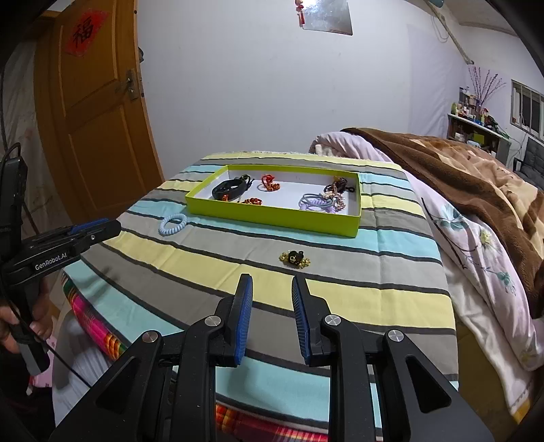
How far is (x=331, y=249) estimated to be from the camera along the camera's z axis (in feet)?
0.831

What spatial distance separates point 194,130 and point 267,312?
140.3 cm

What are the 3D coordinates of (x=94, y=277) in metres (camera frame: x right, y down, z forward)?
(-0.271, 0.076, 0.229)

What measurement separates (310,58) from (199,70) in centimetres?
74.5

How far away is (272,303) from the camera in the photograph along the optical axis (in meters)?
0.199

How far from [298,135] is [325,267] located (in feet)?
4.487

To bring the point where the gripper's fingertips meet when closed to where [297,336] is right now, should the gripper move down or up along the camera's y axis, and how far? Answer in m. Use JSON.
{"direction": "down", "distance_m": 0.059}

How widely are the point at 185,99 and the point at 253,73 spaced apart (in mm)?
482

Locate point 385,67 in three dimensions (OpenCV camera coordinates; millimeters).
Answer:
(911, -1276, 1099)

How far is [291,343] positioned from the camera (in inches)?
6.37

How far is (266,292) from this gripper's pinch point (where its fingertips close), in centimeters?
8.7

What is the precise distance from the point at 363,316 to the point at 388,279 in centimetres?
5.8

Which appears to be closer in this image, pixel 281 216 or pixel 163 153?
pixel 281 216

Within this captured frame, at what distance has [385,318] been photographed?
0.167 metres

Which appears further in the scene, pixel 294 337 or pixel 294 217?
pixel 294 217

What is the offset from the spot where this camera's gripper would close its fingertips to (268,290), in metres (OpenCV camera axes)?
(-0.003, 0.028, 0.084)

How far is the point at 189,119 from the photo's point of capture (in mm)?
1201

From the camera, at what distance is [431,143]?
2.277 ft

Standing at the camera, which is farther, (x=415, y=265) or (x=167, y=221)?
(x=167, y=221)

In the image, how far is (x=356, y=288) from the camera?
0.202 meters

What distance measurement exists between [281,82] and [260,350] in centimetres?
146.2

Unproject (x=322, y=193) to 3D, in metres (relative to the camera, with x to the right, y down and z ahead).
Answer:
(0.093, -0.063, 0.364)

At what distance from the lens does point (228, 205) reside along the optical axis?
30.7cm

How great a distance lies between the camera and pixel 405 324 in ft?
0.512

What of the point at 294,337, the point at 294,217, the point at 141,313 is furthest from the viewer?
the point at 294,217

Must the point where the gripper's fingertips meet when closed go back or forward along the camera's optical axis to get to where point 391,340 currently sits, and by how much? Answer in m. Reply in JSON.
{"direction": "back", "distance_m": 0.068}

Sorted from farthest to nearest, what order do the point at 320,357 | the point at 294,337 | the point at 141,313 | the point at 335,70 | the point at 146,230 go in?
the point at 335,70
the point at 146,230
the point at 141,313
the point at 294,337
the point at 320,357
